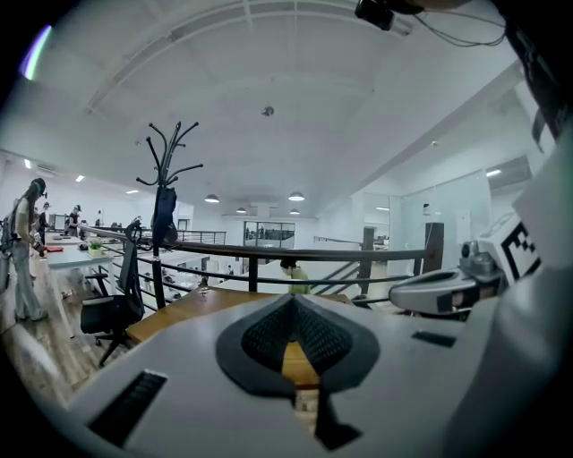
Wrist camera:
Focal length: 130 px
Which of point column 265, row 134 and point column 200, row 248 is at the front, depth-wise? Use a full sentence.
Checking point column 265, row 134 against point column 200, row 248, the one with less depth is point column 200, row 248.
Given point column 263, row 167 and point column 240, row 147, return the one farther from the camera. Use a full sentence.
Looking at point column 263, row 167 and point column 240, row 147, the one further back is point column 263, row 167.
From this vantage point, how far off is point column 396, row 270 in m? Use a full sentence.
In this image, the depth of point column 396, row 270 is roughly 3.07 m.
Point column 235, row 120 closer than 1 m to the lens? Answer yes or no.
No
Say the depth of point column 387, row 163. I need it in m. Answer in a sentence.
The distance from the camera to point column 387, row 163 comes out to 1.65 m.
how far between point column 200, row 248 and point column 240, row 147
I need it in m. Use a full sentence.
The estimated distance from point column 240, row 147 to point column 200, row 248 is 3.43 m.
